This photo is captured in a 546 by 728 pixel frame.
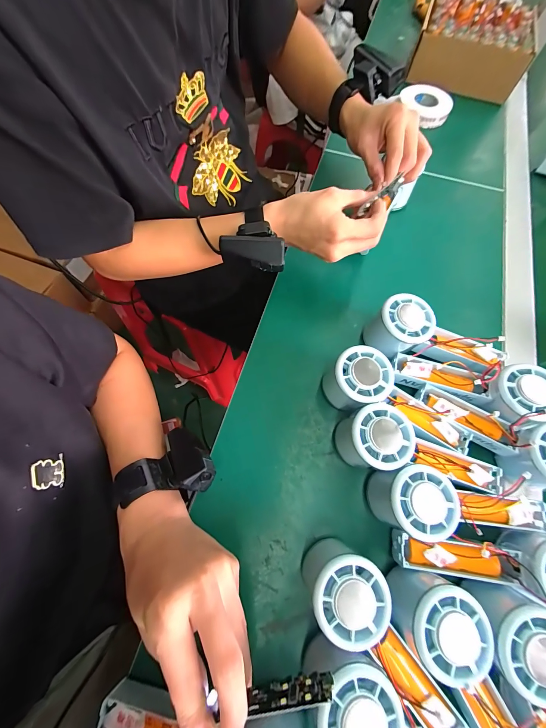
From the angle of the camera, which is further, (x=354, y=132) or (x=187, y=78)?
(x=354, y=132)

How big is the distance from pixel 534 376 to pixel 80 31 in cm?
49.2

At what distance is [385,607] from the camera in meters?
0.21

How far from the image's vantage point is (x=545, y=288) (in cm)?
81.1

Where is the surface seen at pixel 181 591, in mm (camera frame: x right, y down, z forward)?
(-58, 144, 180)

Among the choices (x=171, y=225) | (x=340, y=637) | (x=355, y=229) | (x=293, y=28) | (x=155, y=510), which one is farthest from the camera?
(x=293, y=28)

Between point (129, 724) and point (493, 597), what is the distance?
0.949ft

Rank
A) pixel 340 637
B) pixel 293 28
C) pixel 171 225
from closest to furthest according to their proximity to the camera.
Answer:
1. pixel 340 637
2. pixel 171 225
3. pixel 293 28

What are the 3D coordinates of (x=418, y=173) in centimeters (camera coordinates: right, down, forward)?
(18.5, -24.1, 36.0)

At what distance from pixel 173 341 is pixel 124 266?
82.6 cm

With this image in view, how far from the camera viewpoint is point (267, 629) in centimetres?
24.8

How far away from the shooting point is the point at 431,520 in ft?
0.75

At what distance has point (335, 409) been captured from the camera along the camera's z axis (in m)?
0.32

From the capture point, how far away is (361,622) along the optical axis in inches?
8.02

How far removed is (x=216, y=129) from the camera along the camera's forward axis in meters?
0.39

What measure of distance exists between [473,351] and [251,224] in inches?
11.05

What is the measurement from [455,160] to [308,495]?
1.956 feet

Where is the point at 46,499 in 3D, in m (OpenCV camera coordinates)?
(-0.178, 0.107, 0.223)

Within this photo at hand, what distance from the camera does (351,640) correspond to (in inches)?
7.88

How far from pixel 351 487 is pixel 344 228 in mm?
264

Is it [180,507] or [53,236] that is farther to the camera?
[53,236]

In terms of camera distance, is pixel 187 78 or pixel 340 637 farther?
pixel 187 78

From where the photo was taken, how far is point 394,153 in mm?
331
